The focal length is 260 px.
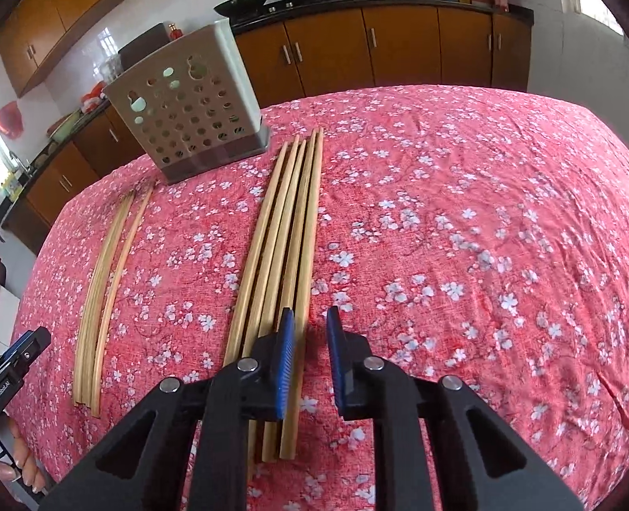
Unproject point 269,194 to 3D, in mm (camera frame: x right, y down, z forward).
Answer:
(-35, -47, 192)

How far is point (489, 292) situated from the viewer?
119 mm

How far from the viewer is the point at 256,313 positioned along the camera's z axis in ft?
0.45

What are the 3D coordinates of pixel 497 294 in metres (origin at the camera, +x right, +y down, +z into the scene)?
(0.103, 0.022, 0.116)

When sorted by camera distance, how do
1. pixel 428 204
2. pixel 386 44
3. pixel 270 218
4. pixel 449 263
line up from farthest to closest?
pixel 386 44
pixel 270 218
pixel 428 204
pixel 449 263

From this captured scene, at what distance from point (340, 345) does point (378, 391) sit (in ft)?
0.09

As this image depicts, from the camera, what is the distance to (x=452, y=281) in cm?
12.9

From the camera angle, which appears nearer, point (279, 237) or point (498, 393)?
point (498, 393)

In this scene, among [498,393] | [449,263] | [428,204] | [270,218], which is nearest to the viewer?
[498,393]

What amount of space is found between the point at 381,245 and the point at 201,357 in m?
0.13

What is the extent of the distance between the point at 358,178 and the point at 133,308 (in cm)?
20.8

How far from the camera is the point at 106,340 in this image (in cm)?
15.3

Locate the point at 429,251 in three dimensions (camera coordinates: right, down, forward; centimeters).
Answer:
(6.8, -0.2, 14.2)

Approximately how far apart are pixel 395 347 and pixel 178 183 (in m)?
0.27

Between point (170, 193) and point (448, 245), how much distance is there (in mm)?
268

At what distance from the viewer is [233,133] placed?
0.22 m

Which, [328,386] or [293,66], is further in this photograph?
[293,66]

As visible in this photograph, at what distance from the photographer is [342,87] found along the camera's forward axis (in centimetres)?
113.2

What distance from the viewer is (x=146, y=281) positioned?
179mm

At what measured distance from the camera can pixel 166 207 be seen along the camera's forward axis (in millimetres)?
230

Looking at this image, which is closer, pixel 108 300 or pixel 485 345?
pixel 485 345

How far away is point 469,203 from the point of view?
0.15 metres

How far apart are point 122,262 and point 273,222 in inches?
6.30
